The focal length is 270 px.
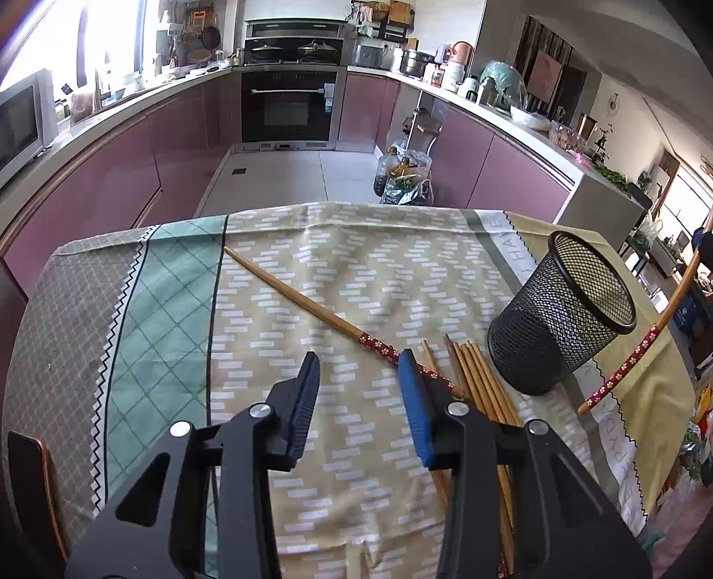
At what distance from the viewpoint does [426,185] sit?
4.283 ft

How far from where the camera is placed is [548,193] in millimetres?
632

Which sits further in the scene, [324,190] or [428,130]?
[324,190]

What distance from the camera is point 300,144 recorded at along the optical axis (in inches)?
83.28

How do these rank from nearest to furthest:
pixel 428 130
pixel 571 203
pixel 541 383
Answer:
pixel 541 383 → pixel 571 203 → pixel 428 130

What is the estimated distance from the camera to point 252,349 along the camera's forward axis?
170 mm

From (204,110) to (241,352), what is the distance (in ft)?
5.80

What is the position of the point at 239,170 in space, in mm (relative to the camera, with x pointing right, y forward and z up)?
(-896, 1802, 887)

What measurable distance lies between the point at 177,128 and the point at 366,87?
1547 mm

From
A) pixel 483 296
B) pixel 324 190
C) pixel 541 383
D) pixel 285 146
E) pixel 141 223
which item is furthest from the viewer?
pixel 285 146

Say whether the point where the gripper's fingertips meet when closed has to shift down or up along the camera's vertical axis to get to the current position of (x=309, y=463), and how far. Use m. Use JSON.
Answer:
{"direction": "down", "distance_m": 0.064}

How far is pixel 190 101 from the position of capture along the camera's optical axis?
0.97 metres

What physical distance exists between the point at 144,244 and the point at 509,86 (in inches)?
70.81

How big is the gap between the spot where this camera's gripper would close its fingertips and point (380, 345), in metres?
0.06

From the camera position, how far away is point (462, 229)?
0.31 m

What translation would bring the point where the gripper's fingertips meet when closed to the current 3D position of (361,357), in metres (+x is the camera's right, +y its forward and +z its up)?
(0.002, 0.050, -0.012)

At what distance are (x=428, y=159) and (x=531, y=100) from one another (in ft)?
8.65

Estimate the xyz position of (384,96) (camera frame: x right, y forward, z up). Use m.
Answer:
(0.215, 1.883, 1.599)

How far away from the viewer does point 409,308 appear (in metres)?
0.22

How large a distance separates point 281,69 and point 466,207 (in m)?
1.77

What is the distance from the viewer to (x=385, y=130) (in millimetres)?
2000

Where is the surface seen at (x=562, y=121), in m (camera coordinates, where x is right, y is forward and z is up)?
(2.022, 1.765, 1.658)

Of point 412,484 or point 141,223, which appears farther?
point 141,223

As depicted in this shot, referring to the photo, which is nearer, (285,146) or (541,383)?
(541,383)

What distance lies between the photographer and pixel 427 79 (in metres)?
1.47

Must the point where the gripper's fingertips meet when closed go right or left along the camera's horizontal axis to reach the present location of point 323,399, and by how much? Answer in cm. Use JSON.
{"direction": "left", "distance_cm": 2.1}

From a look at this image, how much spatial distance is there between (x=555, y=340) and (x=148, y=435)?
26.5cm
